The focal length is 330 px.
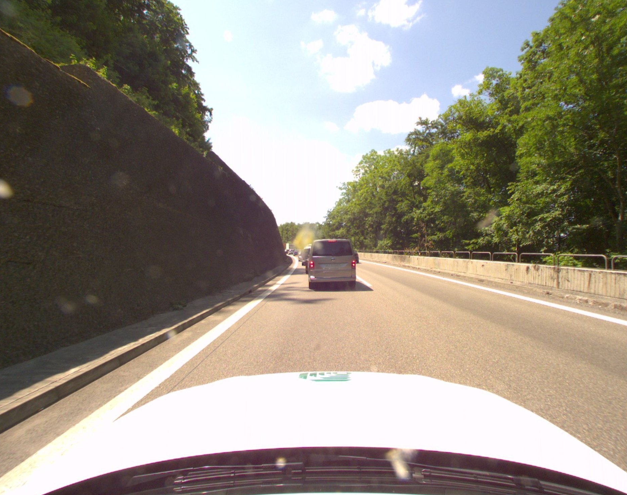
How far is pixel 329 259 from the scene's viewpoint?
39.6 feet

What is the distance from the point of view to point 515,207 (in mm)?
19439

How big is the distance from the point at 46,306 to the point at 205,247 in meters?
6.77

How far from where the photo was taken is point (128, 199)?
24.7ft

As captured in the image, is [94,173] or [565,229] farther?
[565,229]

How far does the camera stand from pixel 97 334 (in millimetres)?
5353

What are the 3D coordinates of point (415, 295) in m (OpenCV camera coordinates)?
(3.34, 1.55, 10.58)

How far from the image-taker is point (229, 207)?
54.4 feet

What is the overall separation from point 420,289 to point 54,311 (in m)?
10.5

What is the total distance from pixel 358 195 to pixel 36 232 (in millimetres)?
64669

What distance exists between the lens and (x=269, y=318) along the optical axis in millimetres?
7226

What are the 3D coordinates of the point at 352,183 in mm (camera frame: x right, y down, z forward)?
(7125, -11568, 59293)

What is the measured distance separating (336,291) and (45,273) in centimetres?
844

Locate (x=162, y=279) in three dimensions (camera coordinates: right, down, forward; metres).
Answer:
(-3.61, 0.75, 7.92)

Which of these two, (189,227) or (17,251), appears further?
(189,227)

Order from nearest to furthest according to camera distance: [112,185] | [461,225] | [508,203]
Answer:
[112,185] < [508,203] < [461,225]

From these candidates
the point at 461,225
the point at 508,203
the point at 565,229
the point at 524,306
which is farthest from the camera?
the point at 461,225

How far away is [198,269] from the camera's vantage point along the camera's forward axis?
10209mm

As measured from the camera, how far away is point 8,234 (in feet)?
14.6

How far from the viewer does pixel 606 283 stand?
853 centimetres

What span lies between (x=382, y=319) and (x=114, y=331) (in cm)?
500

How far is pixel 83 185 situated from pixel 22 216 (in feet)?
5.37

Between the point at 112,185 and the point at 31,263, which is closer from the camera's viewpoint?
the point at 31,263
